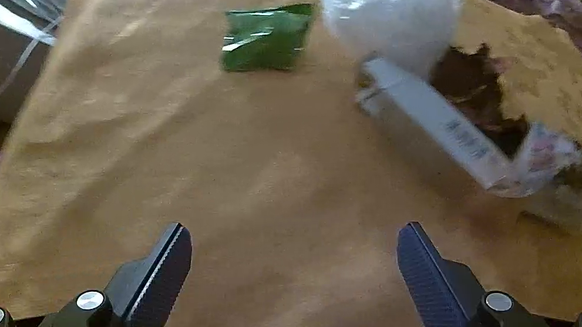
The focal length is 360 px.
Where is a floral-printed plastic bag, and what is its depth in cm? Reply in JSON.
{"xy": [562, 159], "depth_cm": 16.5}
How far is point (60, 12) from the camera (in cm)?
65.7
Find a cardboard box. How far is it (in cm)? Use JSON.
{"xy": [437, 127], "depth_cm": 17.5}
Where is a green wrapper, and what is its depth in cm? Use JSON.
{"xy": [266, 37], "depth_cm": 21.6}
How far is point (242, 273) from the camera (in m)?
0.140
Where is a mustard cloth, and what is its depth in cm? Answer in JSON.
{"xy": [198, 159], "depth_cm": 17.2}
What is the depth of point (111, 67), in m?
0.202
